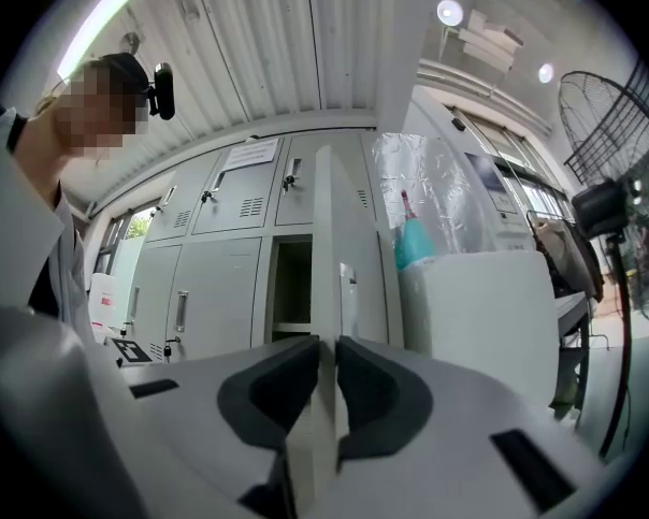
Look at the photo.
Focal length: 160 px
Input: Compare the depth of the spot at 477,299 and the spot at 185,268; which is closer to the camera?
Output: The spot at 477,299.
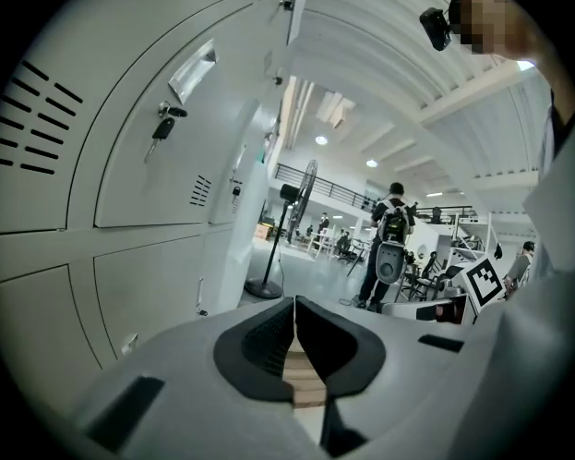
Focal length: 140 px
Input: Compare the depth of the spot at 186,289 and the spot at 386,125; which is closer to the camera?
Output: The spot at 186,289.
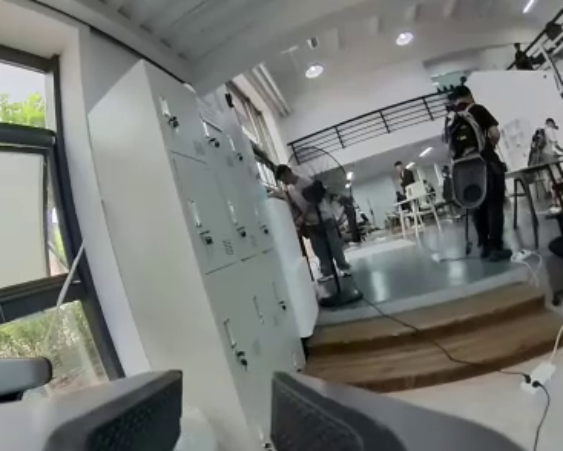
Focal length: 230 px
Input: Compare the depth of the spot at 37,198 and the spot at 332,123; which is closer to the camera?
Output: The spot at 37,198.
